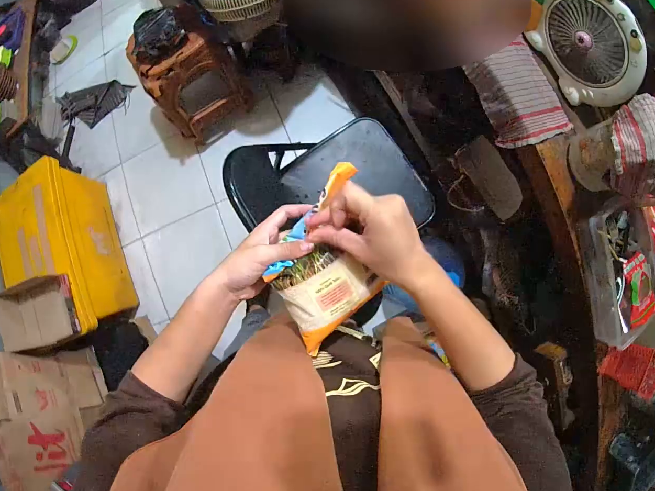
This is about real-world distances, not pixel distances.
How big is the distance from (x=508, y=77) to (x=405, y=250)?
49.0 cm

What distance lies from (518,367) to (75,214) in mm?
1434

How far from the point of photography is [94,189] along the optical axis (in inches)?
45.86

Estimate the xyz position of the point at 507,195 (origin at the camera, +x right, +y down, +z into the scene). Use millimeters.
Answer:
(506, -147, 799)

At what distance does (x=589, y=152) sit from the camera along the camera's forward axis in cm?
42.2

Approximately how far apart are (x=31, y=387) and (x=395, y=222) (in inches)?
56.43

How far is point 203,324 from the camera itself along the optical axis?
1.058ft

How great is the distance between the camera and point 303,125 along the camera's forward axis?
4.680ft

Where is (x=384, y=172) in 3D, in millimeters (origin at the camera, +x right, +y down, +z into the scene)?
(175, -225, 961)

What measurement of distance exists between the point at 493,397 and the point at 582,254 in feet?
1.328

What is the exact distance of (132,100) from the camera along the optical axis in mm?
1369

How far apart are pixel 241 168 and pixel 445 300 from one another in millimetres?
493

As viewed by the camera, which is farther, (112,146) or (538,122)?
(112,146)

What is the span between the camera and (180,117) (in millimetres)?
1060

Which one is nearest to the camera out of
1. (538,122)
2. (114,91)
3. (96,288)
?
(538,122)

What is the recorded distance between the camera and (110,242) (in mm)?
1208

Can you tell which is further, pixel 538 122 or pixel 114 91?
pixel 114 91

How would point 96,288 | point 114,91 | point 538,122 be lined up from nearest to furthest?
point 538,122 < point 96,288 < point 114,91

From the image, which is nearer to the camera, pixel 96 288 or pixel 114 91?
pixel 96 288

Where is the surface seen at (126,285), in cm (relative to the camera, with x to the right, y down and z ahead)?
(-90.9, 17.0, 124.5)

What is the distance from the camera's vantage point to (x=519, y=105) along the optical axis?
495mm

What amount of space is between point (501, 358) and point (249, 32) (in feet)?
3.559

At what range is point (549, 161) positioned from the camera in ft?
1.628
